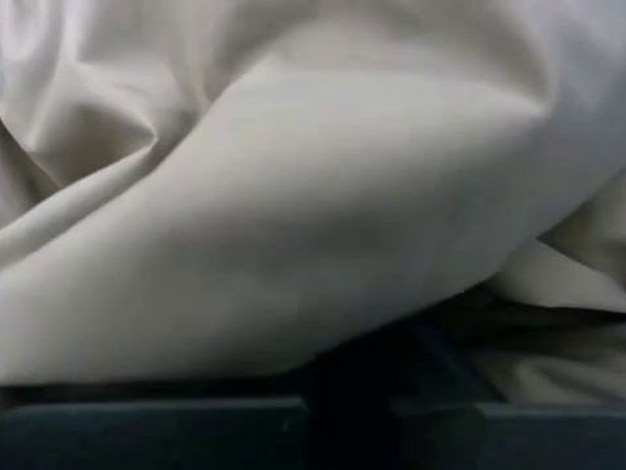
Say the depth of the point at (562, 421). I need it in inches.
approximately 1.4 inches
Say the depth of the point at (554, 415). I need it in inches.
approximately 1.4 inches
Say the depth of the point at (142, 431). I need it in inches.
approximately 1.3 inches
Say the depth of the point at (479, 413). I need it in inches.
approximately 1.5 inches
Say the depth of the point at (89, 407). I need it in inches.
approximately 1.3 inches
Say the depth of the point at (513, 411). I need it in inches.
approximately 1.4 inches
